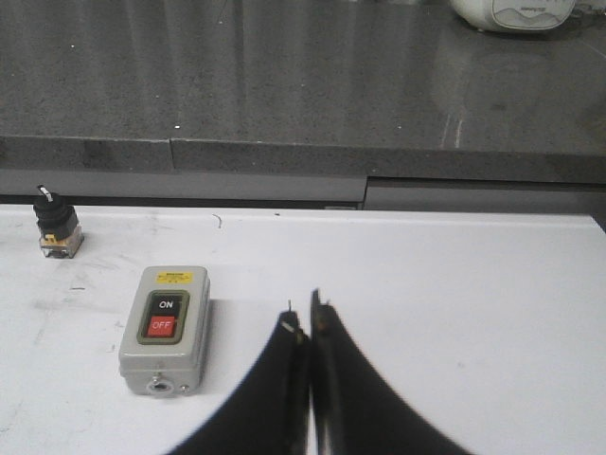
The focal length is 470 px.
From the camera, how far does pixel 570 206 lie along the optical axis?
58.3 centimetres

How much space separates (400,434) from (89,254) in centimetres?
48.6

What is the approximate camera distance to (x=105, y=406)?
1.189 feet

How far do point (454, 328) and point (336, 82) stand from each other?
0.368 m

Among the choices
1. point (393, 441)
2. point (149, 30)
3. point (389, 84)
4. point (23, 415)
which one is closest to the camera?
point (393, 441)

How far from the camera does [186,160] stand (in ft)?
1.688

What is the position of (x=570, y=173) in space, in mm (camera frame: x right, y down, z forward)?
(309, -49, 537)

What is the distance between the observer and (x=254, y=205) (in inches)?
22.90

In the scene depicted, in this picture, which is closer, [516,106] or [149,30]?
[516,106]

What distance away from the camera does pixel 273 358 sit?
0.088 m

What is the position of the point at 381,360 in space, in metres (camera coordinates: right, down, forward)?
(0.070, 0.125, 0.407)

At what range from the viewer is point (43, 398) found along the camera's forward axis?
1.195 feet

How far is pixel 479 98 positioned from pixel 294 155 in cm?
28.6

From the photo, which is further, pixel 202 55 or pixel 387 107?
pixel 202 55

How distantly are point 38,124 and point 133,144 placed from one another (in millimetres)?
111

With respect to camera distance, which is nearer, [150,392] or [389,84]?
[150,392]

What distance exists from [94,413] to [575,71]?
78.1cm

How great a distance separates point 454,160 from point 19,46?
63.4 cm

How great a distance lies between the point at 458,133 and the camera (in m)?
0.544

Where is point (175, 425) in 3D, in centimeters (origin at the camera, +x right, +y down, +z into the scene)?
(-9.4, 15.7, 35.3)

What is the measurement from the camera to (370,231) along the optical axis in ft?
1.779

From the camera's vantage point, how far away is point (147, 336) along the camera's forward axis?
1.150 ft

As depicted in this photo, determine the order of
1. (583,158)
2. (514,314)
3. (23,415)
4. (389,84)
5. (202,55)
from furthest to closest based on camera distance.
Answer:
(202,55)
(389,84)
(583,158)
(514,314)
(23,415)
